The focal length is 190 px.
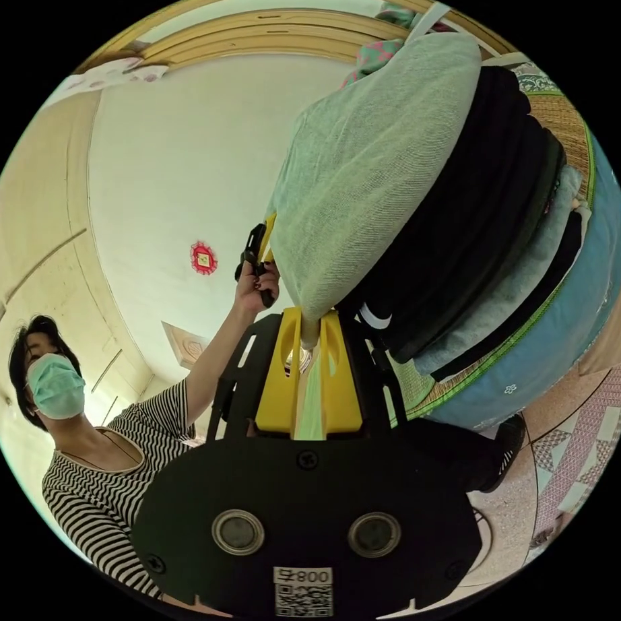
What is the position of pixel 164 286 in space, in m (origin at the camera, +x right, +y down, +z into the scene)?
(-1.366, -0.231, 1.465)

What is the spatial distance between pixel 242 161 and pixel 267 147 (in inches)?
6.30

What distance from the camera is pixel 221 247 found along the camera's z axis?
46.47 inches

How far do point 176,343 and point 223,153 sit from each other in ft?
7.71

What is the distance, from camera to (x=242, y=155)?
78.0 cm

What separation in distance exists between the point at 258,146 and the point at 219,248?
0.70m

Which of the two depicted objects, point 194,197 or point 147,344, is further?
point 147,344

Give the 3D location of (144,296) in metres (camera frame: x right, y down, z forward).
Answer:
(-1.781, -0.166, 1.573)

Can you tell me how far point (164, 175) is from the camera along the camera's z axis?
2.625 feet

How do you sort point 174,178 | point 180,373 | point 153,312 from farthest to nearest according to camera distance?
point 180,373 > point 153,312 > point 174,178

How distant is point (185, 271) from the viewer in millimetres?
1334

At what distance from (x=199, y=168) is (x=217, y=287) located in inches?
35.44

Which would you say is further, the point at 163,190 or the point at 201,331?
the point at 201,331

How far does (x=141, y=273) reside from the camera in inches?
53.55

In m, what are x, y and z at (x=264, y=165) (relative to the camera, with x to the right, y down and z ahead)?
(-0.243, -0.767, 0.819)

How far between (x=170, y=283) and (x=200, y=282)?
1.179 ft

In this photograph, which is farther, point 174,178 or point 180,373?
point 180,373

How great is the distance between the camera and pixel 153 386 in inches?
115.68

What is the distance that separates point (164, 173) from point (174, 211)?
0.894 feet

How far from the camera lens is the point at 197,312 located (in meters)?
1.67

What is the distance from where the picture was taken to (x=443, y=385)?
8.93 inches

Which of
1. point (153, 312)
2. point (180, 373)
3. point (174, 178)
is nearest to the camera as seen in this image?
point (174, 178)

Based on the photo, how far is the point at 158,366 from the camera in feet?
9.25
